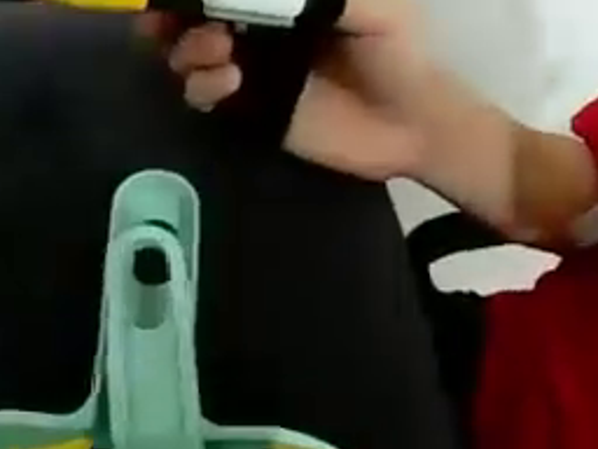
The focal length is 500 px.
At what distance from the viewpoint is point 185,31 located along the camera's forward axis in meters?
0.170

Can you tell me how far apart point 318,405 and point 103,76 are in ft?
0.676

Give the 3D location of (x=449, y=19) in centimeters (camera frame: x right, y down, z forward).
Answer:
(19.7, -24.6, 55.8)

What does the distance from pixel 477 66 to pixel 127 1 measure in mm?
608

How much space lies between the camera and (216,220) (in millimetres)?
206

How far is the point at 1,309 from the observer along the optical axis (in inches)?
6.17

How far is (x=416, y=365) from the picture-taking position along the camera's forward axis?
18.7 centimetres

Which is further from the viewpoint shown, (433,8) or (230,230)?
(433,8)

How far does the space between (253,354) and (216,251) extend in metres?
0.046

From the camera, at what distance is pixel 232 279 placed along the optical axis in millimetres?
191

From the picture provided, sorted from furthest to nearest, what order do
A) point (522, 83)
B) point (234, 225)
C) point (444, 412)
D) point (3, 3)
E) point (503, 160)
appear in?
point (522, 83), point (3, 3), point (503, 160), point (234, 225), point (444, 412)

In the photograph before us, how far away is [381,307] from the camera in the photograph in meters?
0.200

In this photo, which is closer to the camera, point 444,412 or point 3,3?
point 444,412

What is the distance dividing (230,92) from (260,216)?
5.5cm

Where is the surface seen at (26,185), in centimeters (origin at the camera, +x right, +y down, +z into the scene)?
(-11.9, -1.7, 19.5)

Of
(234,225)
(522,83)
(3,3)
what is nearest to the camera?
(234,225)

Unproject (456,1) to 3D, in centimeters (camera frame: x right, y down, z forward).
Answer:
(20.4, -26.3, 53.9)

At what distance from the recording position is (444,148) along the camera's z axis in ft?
0.755

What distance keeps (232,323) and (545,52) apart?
24.84 inches

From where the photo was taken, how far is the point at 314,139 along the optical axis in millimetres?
215

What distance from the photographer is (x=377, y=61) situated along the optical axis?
19.1cm

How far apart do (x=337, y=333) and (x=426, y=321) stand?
41 mm

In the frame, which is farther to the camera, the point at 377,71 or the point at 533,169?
the point at 533,169
